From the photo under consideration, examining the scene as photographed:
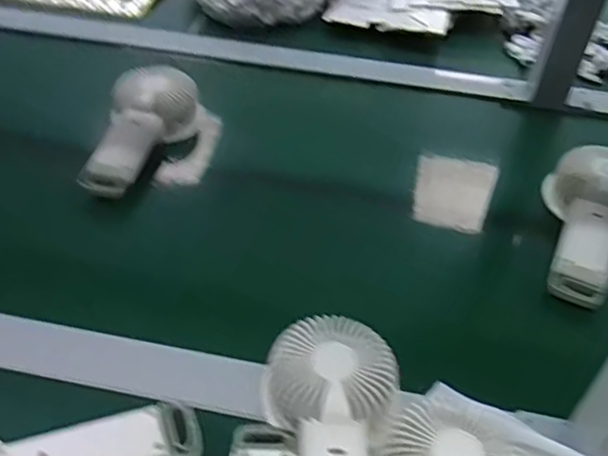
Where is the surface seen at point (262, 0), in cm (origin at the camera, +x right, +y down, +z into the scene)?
(-5.0, -27.4, 76.7)

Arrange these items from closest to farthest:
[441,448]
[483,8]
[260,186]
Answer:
[441,448] < [483,8] < [260,186]

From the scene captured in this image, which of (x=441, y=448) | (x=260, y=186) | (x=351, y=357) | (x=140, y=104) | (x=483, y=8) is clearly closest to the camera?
(x=441, y=448)

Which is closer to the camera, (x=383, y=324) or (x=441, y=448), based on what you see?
(x=441, y=448)

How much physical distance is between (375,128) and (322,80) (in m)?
0.115

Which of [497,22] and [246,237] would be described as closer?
[497,22]

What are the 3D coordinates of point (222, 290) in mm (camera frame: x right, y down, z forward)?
(-132, 100, 1029)

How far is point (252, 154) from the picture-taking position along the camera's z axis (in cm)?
94.2

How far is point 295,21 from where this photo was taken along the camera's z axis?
801 millimetres

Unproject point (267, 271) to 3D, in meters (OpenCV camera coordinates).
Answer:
(-0.060, 0.070, 1.034)

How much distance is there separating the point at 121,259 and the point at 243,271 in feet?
0.623

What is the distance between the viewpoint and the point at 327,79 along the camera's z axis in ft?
2.991

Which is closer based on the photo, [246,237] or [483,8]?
[483,8]

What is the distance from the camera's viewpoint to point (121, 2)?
820mm

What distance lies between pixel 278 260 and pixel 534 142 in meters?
0.448

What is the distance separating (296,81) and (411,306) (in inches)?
16.01

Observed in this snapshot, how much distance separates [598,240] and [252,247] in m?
0.582

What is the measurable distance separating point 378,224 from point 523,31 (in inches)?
14.32

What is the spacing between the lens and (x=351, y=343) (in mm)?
416

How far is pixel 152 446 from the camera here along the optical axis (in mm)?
370

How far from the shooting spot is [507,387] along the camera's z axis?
88.4cm

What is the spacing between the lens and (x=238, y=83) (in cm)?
86.4

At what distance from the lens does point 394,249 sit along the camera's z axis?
3.384ft
